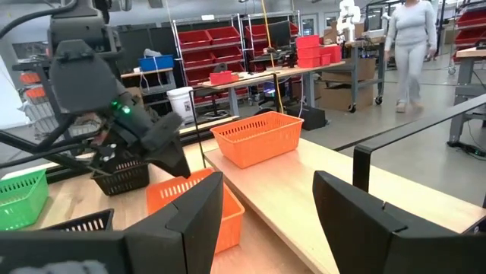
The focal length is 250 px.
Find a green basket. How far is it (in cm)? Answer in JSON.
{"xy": [19, 189], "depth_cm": 52.3}
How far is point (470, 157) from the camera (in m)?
1.971
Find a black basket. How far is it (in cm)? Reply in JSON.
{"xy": [130, 178], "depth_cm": 49.5}
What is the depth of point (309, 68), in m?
2.758
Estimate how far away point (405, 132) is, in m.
0.162
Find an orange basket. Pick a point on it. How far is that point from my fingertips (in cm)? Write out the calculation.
Where the fingertips would meet: pixel (267, 180), depth ≈ 10.9 cm
Orange basket: pixel (259, 137), depth ≈ 43.6 cm
Forward = object depth - fingertip depth = 43.6 - 10.9 = 32.7 cm
Right of the fingertips ≈ 1.6 cm
Down from the fingertips ≈ -2.1 cm
Straight-line distance = sqrt(forward^2 + right^2 + down^2) = sqrt(32.7^2 + 1.6^2 + (-2.1)^2) = 32.8 cm
